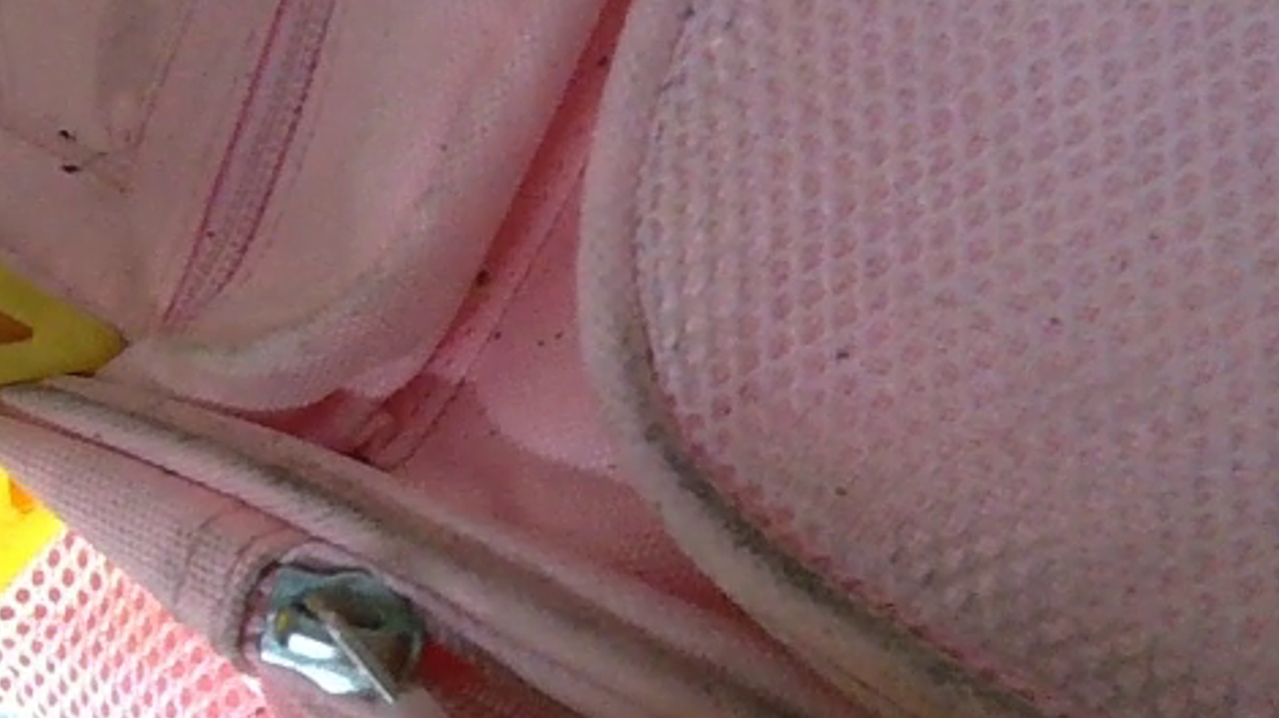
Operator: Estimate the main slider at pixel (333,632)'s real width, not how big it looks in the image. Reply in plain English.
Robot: The main slider at pixel (333,632): about 1.4 cm.
